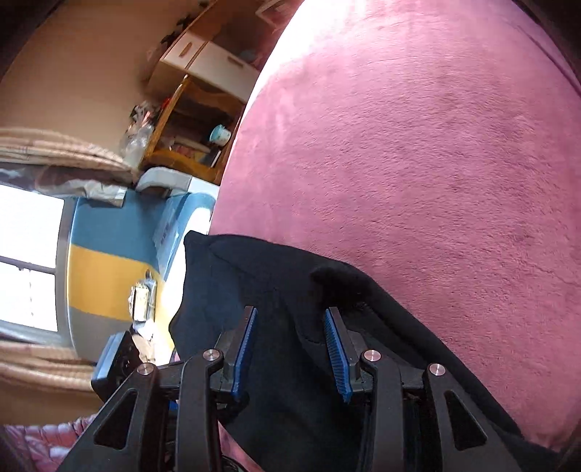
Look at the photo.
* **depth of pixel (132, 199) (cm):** 101.7
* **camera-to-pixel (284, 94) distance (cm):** 26.4
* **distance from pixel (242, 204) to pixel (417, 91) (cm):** 23.6
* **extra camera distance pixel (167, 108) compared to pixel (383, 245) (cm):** 65.8
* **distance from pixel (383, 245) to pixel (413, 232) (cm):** 2.3
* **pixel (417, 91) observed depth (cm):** 12.8
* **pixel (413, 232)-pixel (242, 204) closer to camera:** pixel (413, 232)
